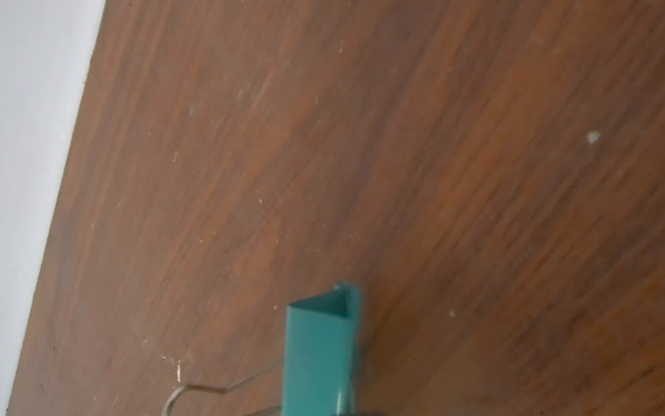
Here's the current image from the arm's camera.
1. Please compute the straight-line distance between pixel (402, 6) and pixel (467, 293).
[A] 15.6cm
[B] 8.2cm
B
2. Tell me the distance from the viewpoint to pixel (31, 183).
[A] 22.9cm
[B] 32.4cm
B
3. Of the two, pixel (402, 6) and pixel (600, 118), which one is farther back?
[A] pixel (600, 118)
[B] pixel (402, 6)
B
4. Pixel (157, 276) or pixel (658, 384), which one's closer?
[A] pixel (157, 276)
[B] pixel (658, 384)
B
5. How far back from the lens is pixel (467, 293)?
[A] 38.6cm
[B] 20.9cm
[C] 11.3cm
C
